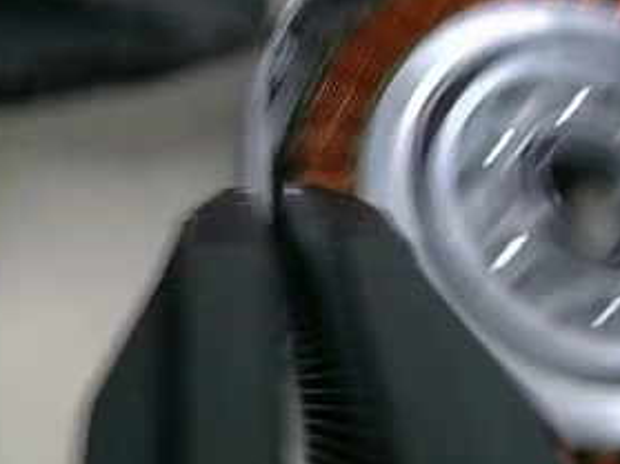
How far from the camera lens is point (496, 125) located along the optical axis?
0.120m

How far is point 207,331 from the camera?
6.8 cm

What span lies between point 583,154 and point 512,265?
19mm

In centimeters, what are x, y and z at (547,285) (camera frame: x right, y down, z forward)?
(2.9, 0.6, 11.7)

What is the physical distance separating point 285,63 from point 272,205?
0.077 ft

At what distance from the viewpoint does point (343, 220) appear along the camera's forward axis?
8.2 cm

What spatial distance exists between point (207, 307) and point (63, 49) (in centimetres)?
3.6

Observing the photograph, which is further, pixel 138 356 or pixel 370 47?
pixel 370 47

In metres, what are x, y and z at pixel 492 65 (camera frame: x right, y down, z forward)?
(0.025, -0.023, 0.123)

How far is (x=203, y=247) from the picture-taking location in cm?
7.7

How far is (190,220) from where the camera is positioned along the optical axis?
0.083 metres

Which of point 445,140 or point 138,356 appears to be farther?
point 445,140

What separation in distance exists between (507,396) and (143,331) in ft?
0.095

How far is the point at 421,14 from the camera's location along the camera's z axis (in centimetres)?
12.5

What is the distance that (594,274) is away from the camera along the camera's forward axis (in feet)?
0.389

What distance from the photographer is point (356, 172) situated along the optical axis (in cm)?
11.7

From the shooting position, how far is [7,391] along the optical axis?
0.123 metres

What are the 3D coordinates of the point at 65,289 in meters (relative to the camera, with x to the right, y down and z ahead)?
(-0.036, 0.009, 0.127)
